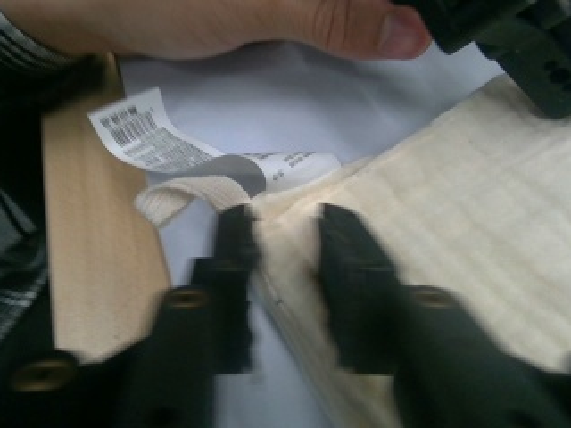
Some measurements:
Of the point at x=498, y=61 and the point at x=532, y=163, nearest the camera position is the point at x=498, y=61.
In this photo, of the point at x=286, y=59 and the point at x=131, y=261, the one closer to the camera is the point at x=131, y=261.
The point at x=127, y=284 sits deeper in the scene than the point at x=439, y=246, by 3.7 centimetres.
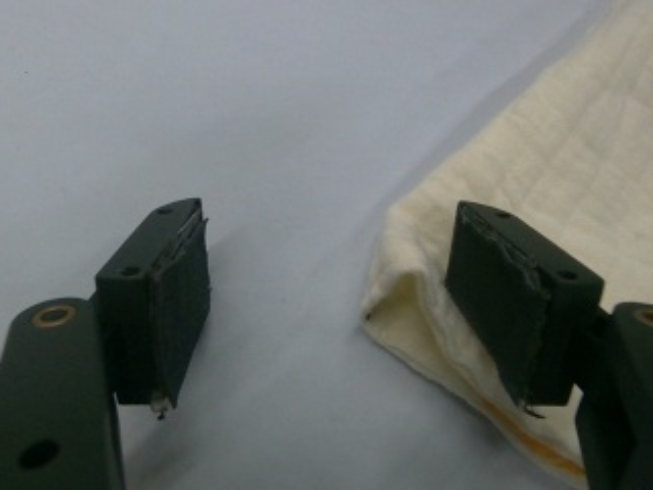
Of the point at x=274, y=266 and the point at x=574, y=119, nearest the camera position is the point at x=274, y=266.
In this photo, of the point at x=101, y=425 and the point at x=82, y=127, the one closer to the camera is the point at x=101, y=425.
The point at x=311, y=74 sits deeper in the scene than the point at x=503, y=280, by 6.2 centimetres.
